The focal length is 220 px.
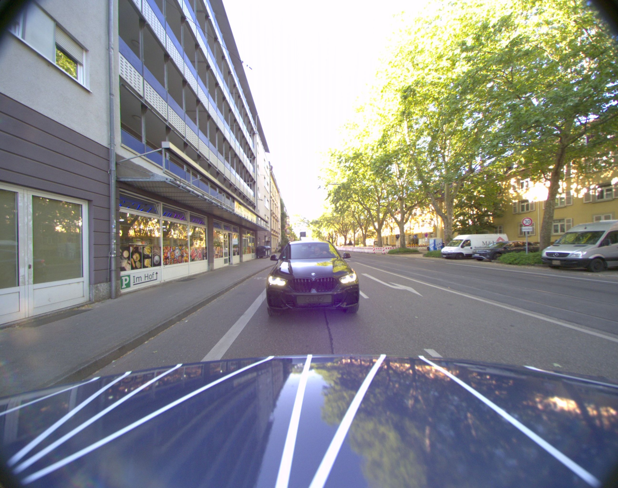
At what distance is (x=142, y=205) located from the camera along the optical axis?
719cm

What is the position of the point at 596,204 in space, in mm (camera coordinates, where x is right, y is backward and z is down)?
(27008, -20466, -3958)

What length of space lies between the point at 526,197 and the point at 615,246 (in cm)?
2081

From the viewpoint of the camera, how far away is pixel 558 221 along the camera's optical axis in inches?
939

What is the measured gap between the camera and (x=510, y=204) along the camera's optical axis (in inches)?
1142

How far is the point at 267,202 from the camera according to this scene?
33725 millimetres

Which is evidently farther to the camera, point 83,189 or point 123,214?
point 123,214

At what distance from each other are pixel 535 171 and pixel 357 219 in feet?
123

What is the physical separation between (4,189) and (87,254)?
6.04 feet

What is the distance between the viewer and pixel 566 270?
41.5 feet

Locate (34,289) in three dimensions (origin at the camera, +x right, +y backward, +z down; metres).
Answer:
(-5.32, -4.19, 0.84)

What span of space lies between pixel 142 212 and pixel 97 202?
10.1 feet

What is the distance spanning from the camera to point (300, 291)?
4317mm

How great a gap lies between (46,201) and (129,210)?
3393 millimetres

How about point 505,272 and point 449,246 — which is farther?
point 449,246

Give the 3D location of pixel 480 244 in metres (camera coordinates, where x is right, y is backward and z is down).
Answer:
(15.71, -20.06, -0.21)

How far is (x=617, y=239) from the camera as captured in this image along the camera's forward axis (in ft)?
36.2

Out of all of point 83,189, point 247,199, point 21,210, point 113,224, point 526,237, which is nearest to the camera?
point 21,210

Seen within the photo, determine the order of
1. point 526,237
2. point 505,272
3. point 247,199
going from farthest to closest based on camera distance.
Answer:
point 526,237 → point 247,199 → point 505,272

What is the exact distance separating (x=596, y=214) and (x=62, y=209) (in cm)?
3610

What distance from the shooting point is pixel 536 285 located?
7895 millimetres

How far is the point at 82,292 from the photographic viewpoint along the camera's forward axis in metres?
5.06
